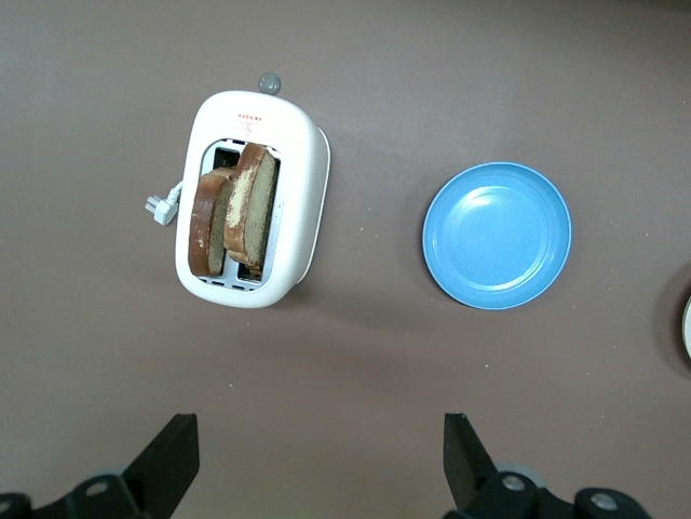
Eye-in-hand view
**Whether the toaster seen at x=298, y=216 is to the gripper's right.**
Nope

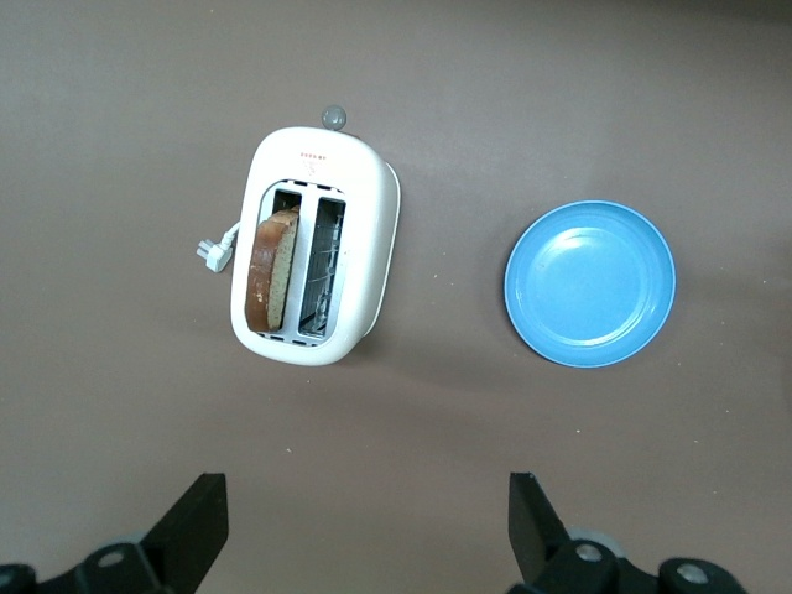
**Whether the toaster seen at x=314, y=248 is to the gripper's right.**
Nope

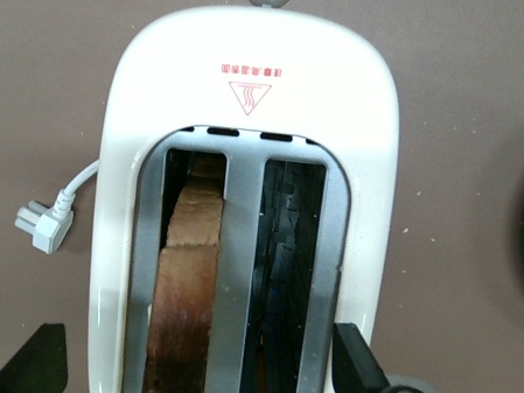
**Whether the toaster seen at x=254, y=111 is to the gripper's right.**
Yep

